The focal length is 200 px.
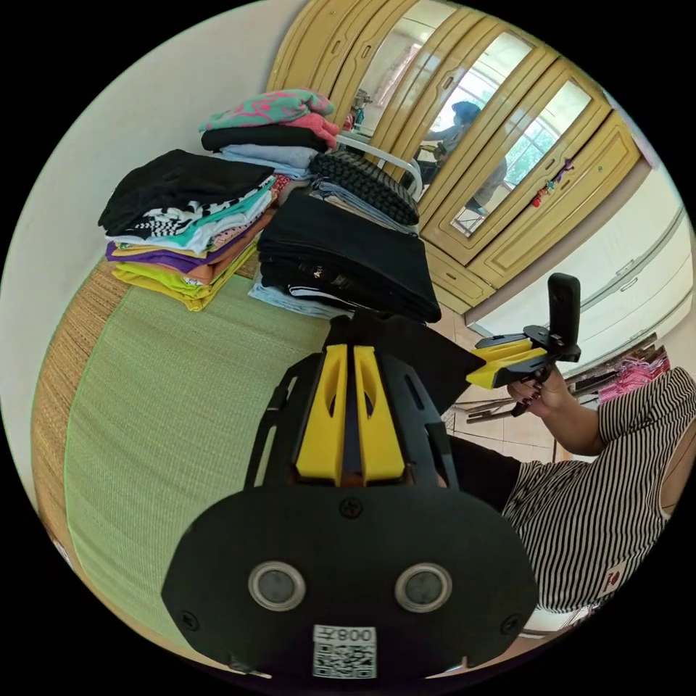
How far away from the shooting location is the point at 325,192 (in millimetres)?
694

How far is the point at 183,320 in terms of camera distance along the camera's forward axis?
46.1cm

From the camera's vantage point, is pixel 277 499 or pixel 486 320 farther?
pixel 486 320

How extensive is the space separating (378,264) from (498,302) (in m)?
1.685

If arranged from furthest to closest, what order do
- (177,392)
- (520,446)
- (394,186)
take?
(520,446) → (394,186) → (177,392)

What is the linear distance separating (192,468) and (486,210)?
1.921 meters

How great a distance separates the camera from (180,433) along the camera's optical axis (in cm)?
37.2

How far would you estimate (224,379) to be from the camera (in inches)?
17.97

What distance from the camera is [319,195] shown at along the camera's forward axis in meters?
0.701

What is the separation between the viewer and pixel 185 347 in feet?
1.450

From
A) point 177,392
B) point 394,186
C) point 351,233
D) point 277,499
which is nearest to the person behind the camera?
point 277,499

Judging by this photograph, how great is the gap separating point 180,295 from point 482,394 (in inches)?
84.72

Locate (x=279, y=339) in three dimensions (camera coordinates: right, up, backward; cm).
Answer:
(-19.3, 4.4, -54.1)

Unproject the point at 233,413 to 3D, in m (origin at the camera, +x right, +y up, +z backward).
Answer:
(-0.284, -0.141, -0.438)

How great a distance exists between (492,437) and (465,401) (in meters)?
0.614

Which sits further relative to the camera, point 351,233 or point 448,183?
point 448,183

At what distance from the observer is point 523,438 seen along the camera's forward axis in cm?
176.3

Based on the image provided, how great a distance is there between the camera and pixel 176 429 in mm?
371

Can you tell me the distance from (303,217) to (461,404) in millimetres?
1557

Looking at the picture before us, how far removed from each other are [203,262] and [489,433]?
2.293 meters

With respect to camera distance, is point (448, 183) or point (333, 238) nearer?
point (333, 238)

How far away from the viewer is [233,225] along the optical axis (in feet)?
1.363

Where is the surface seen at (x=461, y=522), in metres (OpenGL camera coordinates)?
(0.032, -0.048, -0.041)
